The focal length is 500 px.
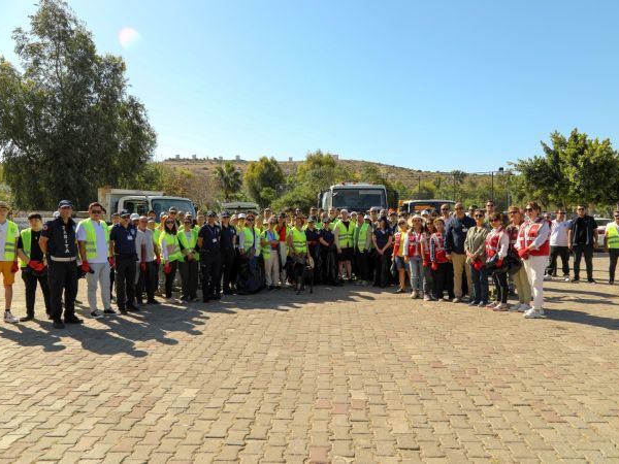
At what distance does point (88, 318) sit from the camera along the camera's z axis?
8784 millimetres

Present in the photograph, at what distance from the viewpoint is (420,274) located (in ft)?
35.8

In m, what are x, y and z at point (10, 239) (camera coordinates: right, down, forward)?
(-5.08, 0.13, 8.44)

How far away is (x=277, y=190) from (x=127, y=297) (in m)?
53.0

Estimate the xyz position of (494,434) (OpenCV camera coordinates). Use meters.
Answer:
(1.49, 1.64, 4.04)

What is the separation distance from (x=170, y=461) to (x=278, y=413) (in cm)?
111

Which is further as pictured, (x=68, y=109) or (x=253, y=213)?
(x=68, y=109)

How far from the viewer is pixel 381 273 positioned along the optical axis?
12.5m

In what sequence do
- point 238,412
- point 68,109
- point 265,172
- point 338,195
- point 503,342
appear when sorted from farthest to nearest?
point 265,172 > point 68,109 > point 338,195 > point 503,342 > point 238,412

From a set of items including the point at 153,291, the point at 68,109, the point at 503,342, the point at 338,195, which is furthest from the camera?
the point at 68,109

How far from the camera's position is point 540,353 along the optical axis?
249 inches

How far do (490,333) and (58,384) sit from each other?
18.9 ft

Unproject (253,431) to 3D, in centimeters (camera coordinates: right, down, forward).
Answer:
(-47, 165, 412)

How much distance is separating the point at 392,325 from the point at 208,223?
4.85 m

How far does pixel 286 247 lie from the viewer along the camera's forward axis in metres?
12.7

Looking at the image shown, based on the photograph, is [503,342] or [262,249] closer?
[503,342]

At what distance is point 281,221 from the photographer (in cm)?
1270

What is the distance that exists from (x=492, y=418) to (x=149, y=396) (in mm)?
3220

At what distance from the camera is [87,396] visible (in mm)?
4905

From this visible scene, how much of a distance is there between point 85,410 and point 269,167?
65.3m

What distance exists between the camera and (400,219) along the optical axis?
1158cm

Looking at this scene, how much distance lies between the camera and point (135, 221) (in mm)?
10116
